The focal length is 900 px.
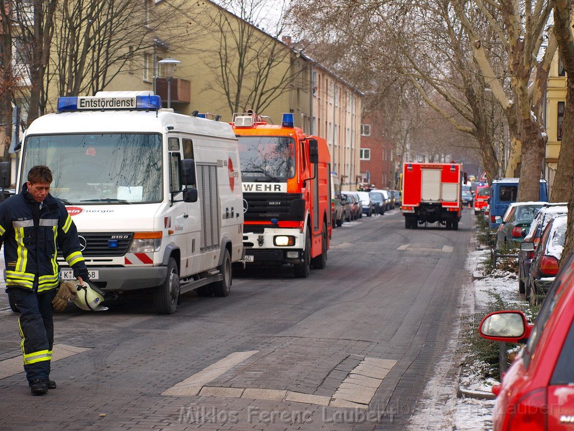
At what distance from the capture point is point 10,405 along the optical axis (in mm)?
6711

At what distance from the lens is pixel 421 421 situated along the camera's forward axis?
6449 millimetres

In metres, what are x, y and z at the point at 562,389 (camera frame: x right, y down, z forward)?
(0.82, 0.52, 2.68)

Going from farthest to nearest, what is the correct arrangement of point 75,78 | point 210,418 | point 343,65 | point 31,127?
point 343,65 → point 75,78 → point 31,127 → point 210,418

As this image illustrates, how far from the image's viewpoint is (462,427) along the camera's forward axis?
6.00 m

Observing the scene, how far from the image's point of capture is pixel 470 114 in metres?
43.4

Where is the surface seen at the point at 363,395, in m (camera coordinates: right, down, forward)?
(0.61, 1.45, 7.25)

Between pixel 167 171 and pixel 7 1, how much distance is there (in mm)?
13530

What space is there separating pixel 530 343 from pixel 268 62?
36.1 metres

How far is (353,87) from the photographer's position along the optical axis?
33812 millimetres

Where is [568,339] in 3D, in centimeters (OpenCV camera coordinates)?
(86, 38, 276)

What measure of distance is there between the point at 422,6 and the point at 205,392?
64.7 ft

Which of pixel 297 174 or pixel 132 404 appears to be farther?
pixel 297 174

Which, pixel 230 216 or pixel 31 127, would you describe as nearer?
pixel 31 127

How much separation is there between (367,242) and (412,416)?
25859mm

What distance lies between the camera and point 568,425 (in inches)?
103

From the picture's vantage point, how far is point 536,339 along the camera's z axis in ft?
10.2

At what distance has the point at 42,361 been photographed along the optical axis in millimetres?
7117

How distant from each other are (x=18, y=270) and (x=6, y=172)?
470 centimetres

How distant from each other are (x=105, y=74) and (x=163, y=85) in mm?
22992

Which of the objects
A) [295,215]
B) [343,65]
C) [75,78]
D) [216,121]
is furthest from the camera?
[343,65]

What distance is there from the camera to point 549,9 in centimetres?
2245

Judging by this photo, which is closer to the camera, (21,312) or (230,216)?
(21,312)
